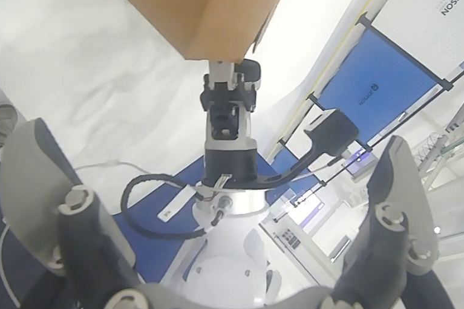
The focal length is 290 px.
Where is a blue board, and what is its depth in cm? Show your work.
Location: (375, 83)
Endpoints: (342, 63), (402, 112)
Size in the image = √((402 − 342)² + (112 − 63)²) = 77 px
True size ≈ 91.7 cm
Depth = focal length × true size ÷ size in the image = 290 × 91.7 ÷ 77 = 345.4 cm
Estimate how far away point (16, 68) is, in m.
0.200
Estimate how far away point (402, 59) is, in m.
3.074
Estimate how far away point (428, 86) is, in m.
2.981
